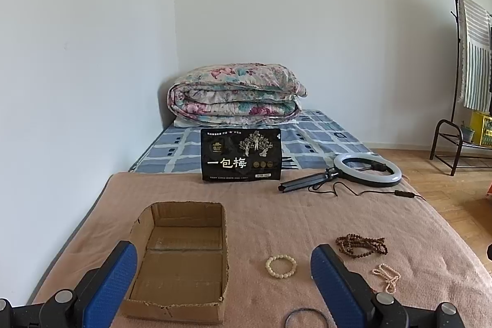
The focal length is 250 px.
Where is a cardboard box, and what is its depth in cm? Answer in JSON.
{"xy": [180, 241], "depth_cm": 50.4}
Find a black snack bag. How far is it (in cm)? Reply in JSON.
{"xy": [239, 154], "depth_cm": 72.1}
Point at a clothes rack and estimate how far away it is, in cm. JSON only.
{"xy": [433, 153], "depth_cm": 158.2}
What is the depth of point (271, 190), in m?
0.687
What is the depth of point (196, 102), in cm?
128.5
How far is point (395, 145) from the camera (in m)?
1.817
